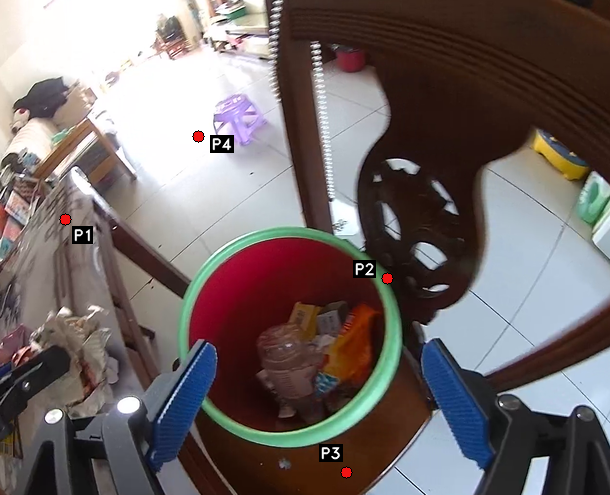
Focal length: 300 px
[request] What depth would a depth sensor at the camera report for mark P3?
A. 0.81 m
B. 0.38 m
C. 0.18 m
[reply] B.
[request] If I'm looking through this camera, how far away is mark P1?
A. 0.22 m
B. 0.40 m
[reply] B.
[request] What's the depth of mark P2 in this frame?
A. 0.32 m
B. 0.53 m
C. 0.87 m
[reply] A.
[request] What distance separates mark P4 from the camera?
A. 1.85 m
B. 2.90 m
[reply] A.
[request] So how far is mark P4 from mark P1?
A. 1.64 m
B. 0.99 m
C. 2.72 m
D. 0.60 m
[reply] A.
